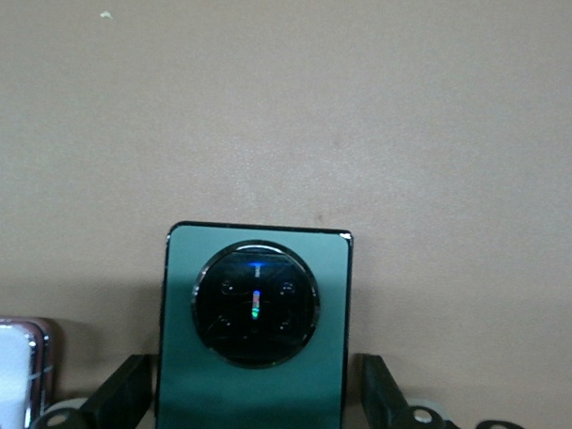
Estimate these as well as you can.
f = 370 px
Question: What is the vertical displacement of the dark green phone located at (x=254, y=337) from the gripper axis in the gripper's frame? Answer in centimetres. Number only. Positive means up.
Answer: 2.5

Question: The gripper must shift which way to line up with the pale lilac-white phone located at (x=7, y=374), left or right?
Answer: left

